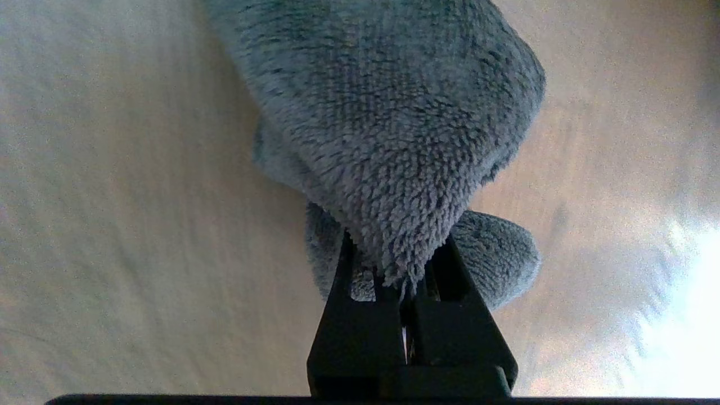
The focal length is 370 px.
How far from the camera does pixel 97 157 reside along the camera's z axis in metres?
0.151

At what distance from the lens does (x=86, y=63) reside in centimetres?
13.9

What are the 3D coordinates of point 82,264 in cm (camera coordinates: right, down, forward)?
(-12.6, 2.6, 16.3)

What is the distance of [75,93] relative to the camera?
0.141 meters

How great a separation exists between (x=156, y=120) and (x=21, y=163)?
2.12 inches

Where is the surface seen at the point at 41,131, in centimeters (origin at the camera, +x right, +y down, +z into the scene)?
(-12.6, -3.0, 14.3)

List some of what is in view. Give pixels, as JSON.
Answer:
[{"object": "floor", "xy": [113, 225]}, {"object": "plush grey cloth", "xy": [388, 113]}]

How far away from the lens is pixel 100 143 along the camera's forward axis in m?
0.150

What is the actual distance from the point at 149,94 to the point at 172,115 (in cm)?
1.1

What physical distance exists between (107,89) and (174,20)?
0.126ft

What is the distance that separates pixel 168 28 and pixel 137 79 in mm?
23

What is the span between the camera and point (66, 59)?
137 millimetres

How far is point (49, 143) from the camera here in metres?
0.145

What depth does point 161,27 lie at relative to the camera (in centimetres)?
14.1

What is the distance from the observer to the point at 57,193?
0.151 meters
